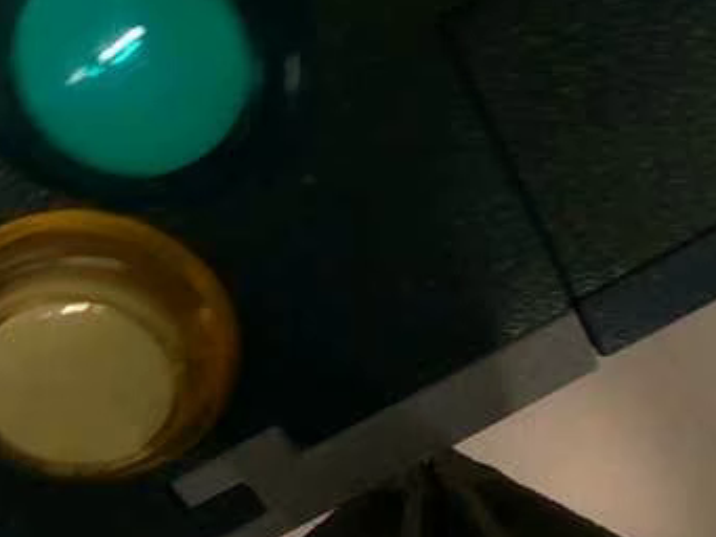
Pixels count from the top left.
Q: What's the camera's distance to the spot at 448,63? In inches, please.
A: 3.9 in
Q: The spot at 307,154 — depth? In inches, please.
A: 3.9 in
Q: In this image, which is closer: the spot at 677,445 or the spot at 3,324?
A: The spot at 3,324
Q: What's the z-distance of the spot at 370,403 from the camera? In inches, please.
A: 4.5 in
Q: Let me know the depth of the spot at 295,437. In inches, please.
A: 4.5 in
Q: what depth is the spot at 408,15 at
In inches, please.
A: 3.8 in
